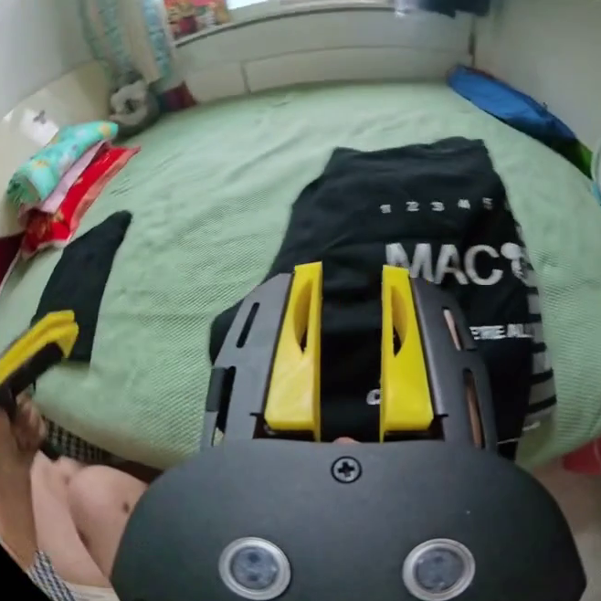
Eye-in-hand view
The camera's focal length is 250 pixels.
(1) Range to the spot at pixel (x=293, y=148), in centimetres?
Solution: approx. 70 cm
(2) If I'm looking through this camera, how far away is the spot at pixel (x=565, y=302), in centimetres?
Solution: approx. 27 cm
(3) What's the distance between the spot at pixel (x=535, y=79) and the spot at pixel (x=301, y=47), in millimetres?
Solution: approx. 1255 mm
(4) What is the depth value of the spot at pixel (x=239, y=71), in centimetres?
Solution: approx. 117 cm
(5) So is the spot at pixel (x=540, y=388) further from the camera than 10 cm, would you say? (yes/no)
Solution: yes
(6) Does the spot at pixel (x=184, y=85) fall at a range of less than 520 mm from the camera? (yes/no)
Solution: no
